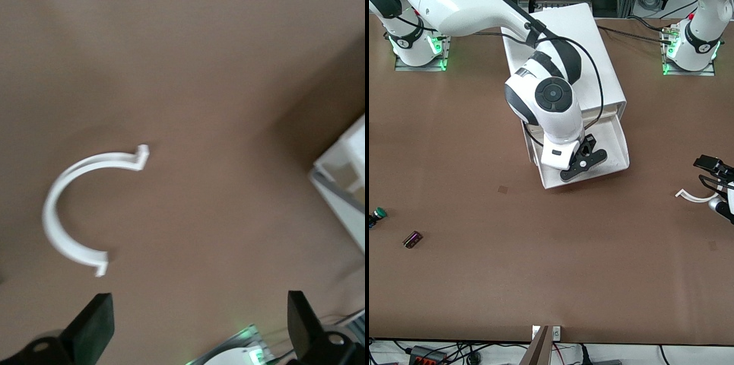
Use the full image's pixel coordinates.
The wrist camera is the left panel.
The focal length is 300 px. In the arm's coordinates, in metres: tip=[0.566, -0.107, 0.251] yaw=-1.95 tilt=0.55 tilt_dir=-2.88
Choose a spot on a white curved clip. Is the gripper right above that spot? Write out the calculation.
White curved clip: at (51, 212)
Spot straight below the gripper: (141, 141)
Error right in the picture ≈ -0.122 m
Error up in the picture ≈ -0.070 m
Picture right, in the arm's axes = (cos(yaw), sin(yaw)) = (cos(-1.95), sin(-1.95)) = (-0.370, -0.929)
Picture up, in the arm's axes = (-sin(yaw), cos(yaw)) = (0.929, -0.370)
Move = error right · picture right + error up · picture up = -0.122 · (-0.370, -0.929) + (-0.070) · (0.929, -0.370) = (-0.020, 0.139) m
Goal = tip + move = (0.566, -0.107) + (-0.020, 0.139) = (0.546, 0.032) m
Distance to move = √((-0.020)² + 0.139²) = 0.140 m
Lined up (within 0.02 m)? 0.140 ≥ 0.02, so no
